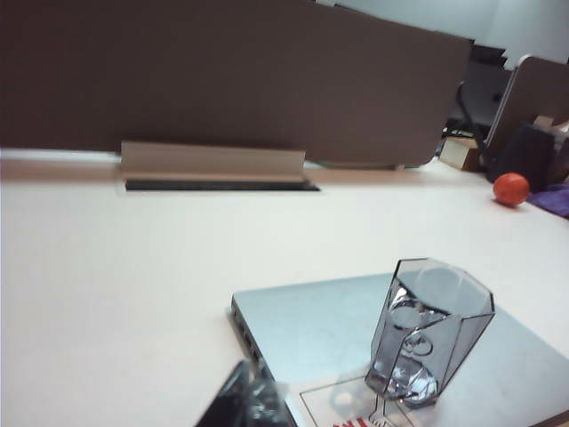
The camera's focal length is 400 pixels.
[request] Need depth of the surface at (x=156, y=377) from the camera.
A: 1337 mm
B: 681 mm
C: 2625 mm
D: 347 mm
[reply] D
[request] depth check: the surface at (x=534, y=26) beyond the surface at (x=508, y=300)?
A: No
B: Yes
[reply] B
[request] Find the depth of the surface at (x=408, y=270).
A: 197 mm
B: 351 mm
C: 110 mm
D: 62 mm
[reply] B
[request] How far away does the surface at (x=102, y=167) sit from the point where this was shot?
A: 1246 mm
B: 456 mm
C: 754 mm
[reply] C
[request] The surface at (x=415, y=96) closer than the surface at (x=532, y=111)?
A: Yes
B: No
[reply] A
